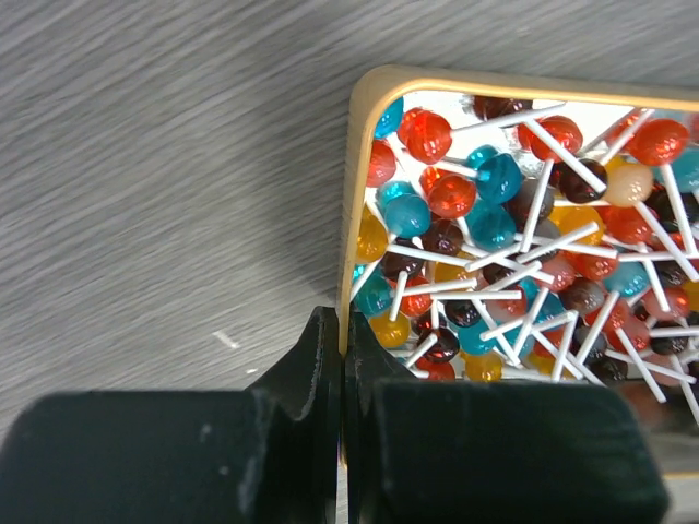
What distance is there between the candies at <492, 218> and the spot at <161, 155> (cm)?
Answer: About 10.7 centimeters
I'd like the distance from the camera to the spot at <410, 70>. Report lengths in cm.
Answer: About 11.2 centimeters
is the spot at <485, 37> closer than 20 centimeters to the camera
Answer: Yes
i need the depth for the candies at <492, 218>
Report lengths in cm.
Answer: About 13.8 centimeters
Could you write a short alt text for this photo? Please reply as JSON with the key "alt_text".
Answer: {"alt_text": "A dark gripper at the edge of a container full of colorful lollipops with white sticks, on a gray streaked surface"}
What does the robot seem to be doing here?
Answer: gripping a container's edge
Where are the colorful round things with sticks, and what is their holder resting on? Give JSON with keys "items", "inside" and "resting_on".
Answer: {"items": "lollipops", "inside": "a container with a tan rim", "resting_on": "a gray streaked surface"}
